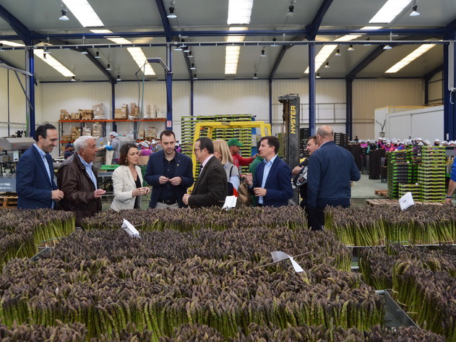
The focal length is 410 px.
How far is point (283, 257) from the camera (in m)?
1.804
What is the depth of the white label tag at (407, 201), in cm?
311.7
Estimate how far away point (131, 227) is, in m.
2.479
